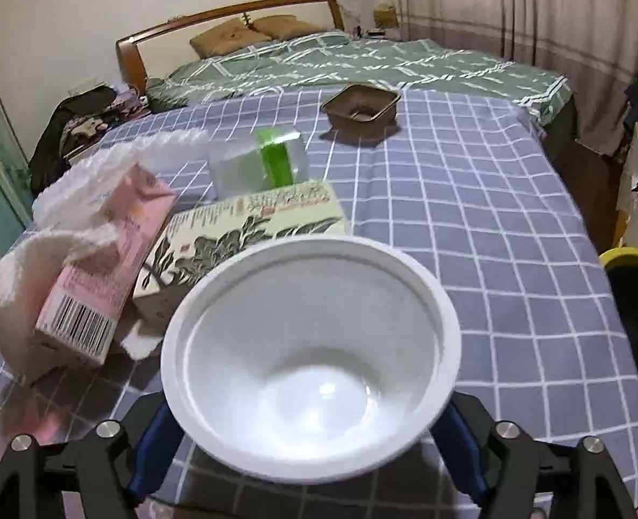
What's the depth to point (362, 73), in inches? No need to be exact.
Point (362, 73) sits about 48 inches away.
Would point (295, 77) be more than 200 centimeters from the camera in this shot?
Nope.
